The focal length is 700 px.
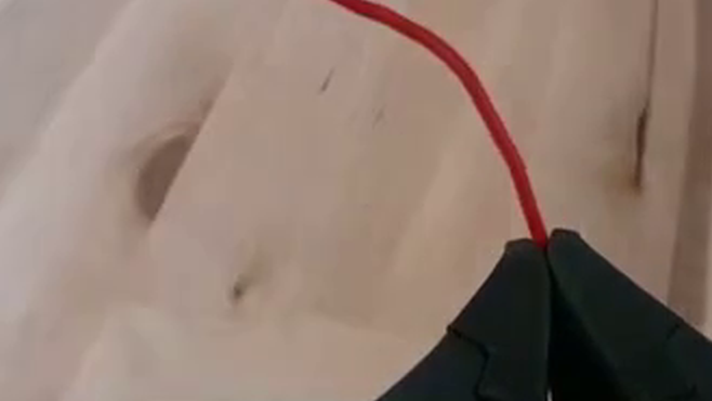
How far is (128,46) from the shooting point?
0.715 ft

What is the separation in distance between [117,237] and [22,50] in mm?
80

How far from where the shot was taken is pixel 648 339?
0.223ft

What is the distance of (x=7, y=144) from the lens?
8.20 inches

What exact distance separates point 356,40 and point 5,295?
0.107 metres

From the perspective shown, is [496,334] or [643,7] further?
[643,7]

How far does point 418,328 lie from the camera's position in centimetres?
15.4

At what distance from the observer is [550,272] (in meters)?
0.088

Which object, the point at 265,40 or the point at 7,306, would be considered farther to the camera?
the point at 265,40

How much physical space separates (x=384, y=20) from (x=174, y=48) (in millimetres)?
62

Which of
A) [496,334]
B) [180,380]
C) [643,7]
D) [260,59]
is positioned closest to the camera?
[496,334]

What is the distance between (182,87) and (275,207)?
0.051m

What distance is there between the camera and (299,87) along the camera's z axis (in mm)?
196

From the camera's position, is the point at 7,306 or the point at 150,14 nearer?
the point at 7,306

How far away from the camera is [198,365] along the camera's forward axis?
163mm

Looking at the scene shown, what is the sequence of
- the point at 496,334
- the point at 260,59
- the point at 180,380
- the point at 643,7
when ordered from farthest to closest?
the point at 260,59 > the point at 643,7 > the point at 180,380 > the point at 496,334

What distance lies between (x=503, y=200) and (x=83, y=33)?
140 millimetres

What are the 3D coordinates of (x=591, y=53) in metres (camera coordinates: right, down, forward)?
(0.063, -0.040, 0.180)

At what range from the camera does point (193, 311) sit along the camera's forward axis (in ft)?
0.556

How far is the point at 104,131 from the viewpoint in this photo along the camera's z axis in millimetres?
203

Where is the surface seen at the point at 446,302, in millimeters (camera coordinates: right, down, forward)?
(20, 22, 155)

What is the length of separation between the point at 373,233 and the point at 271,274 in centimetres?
2.5

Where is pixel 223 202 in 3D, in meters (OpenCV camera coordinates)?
(-0.032, 0.000, 0.182)
